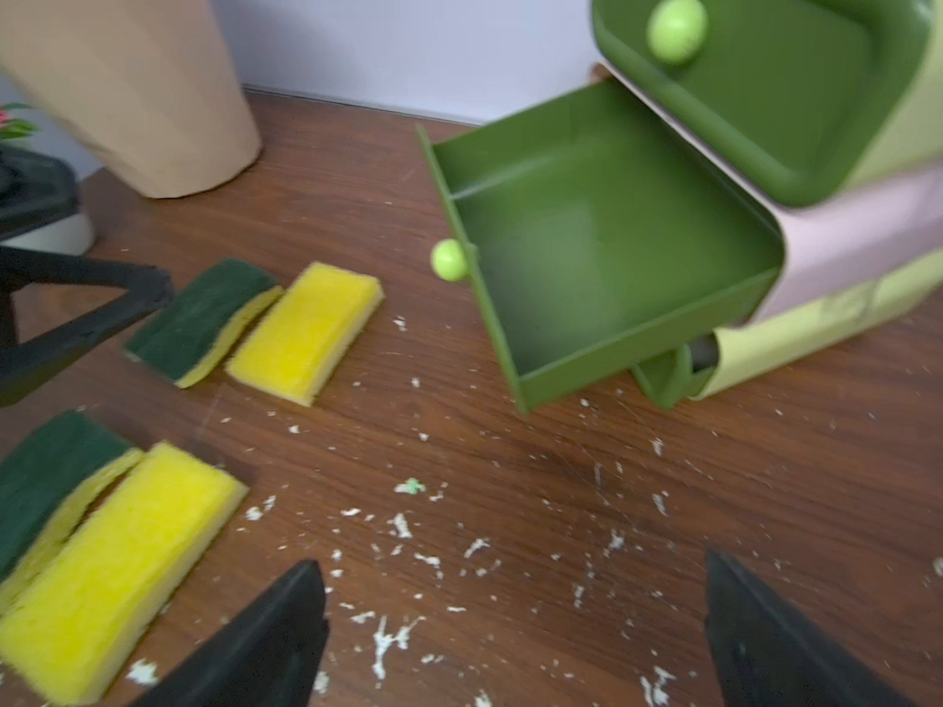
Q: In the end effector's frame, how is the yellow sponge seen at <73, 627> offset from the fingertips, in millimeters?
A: Using the gripper's own axes, the move from the fingertips to the yellow sponge seen at <73, 627> is 240 mm to the left, 139 mm down and 70 mm forward.
